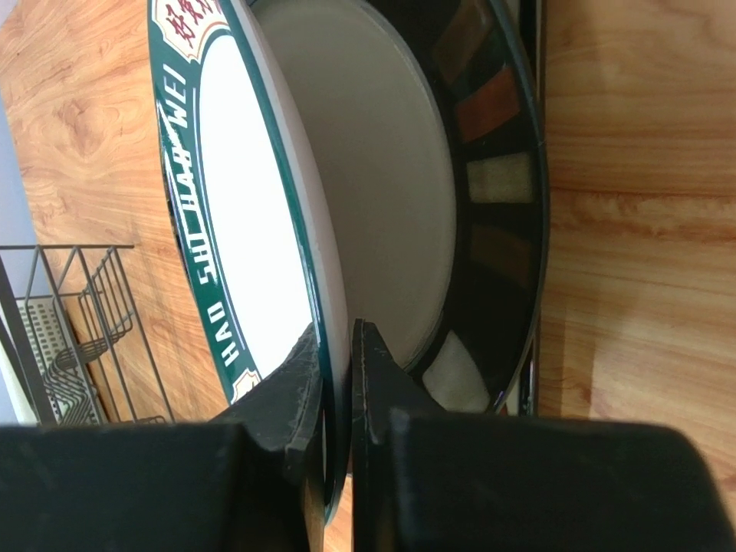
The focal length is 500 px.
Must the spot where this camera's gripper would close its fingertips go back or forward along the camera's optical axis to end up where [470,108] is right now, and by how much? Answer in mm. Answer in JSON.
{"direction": "back", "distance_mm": 21}

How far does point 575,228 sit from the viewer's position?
0.149 m

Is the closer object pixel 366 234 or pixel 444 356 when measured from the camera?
pixel 444 356

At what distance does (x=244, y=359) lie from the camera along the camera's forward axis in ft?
0.801

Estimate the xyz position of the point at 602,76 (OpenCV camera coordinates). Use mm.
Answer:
(62, -53, 134)

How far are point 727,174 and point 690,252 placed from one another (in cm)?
2.0

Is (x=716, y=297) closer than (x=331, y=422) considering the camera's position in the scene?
No

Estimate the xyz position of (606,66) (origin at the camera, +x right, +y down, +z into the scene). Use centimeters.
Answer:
(6.2, -5.5, 13.2)

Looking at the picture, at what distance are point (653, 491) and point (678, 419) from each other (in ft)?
0.429

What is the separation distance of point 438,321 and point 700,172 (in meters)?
0.080

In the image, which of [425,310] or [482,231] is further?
[425,310]

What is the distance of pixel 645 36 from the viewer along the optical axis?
4.89 inches

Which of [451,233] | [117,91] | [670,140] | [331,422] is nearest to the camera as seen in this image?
[331,422]

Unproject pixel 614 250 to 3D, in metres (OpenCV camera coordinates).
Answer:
(0.069, -0.007, 0.142)

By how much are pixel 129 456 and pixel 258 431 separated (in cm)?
4.0

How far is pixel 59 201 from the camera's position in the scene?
2.097ft

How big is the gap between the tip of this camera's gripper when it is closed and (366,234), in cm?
4.4

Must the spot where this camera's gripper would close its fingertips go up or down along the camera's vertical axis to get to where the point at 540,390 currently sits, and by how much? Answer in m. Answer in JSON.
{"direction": "down", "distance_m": 0.022}

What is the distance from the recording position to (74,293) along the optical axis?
701mm

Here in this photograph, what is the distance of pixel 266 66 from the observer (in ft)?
0.334

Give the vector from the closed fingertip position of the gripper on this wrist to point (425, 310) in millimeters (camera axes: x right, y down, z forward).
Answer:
(29, -5, 18)

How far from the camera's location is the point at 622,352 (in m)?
0.148

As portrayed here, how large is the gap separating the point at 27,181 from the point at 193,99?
30.41 inches

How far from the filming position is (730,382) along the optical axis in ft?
0.427

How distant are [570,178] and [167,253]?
13.14 inches

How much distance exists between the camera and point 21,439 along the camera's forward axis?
0.106ft

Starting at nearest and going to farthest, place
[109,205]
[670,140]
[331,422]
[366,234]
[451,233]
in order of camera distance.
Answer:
[331,422], [670,140], [451,233], [366,234], [109,205]
